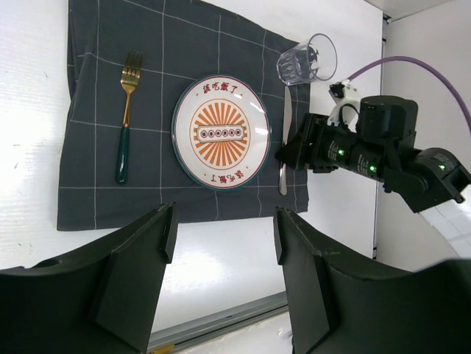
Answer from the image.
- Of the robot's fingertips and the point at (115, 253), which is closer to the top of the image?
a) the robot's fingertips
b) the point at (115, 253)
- a)
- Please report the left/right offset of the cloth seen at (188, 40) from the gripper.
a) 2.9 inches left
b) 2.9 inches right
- a)
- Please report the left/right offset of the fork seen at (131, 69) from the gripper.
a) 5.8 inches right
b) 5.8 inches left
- b)
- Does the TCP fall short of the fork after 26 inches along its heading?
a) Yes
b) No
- b)
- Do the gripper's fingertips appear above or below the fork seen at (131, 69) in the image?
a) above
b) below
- b)
